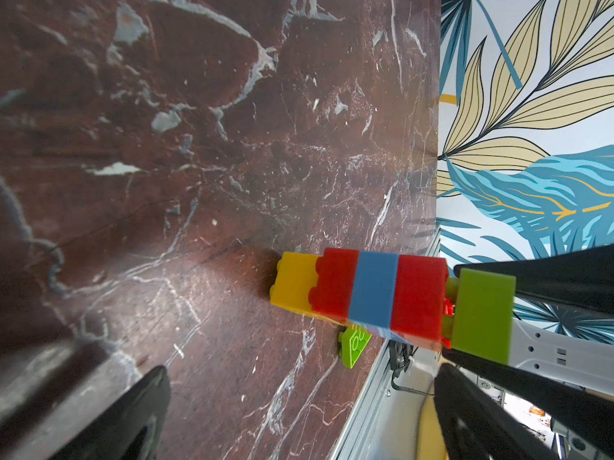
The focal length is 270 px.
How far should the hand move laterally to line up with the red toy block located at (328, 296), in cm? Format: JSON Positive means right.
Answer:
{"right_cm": 1.3}
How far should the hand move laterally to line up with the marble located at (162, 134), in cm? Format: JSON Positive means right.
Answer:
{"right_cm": -5.8}
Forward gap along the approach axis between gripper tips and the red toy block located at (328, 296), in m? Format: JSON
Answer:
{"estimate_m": 0.045}
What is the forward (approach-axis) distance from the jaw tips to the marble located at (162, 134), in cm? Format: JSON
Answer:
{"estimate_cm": 5.4}
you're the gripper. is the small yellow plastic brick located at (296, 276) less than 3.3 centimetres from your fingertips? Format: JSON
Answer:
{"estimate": false}
